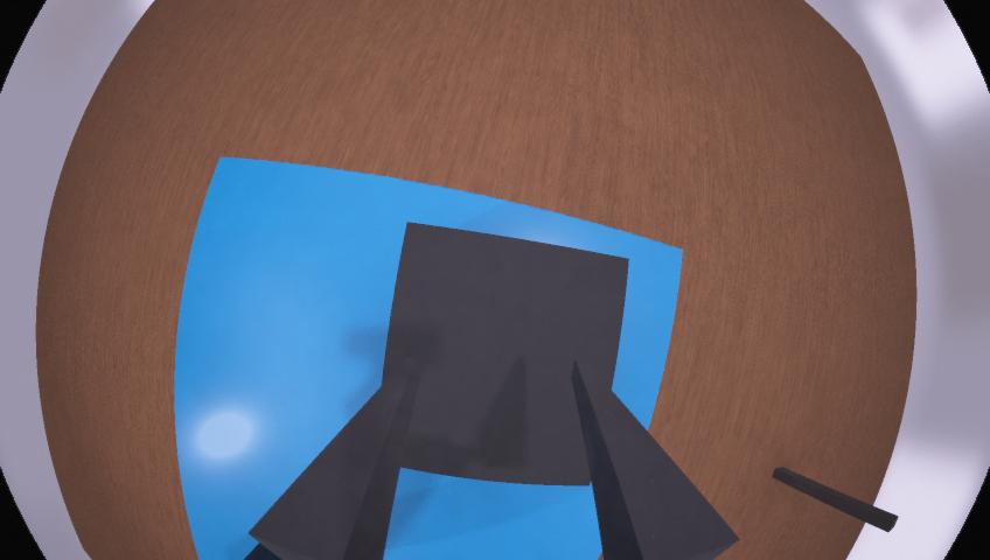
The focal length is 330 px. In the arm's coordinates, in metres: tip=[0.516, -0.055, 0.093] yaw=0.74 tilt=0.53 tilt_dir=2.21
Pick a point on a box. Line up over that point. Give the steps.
Box: at (501, 351)
Going straight down, the gripper lands at: (489, 350)
Offset right in the image ≈ 0.007 m
Offset up in the image ≈ -0.001 m
Image right, in the arm's axes = (cos(yaw), sin(yaw)) = (cos(0.74), sin(0.74)) = (0.738, 0.674)
Image up, in the arm's axes = (-sin(yaw), cos(yaw)) = (-0.674, 0.738)
Move = offset right * image right + offset up * image up = 0.007 * (0.738, 0.674) + (-0.001) * (-0.674, 0.738) = (0.006, 0.004) m
Target = tip + move = (0.516, -0.055) + (0.006, 0.004) = (0.522, -0.051) m
Distance to move = sqrt(0.006^2 + 0.004^2) = 0.007 m
Lined up to begin with (within 0.02 m)? 0.007 < 0.02, so yes
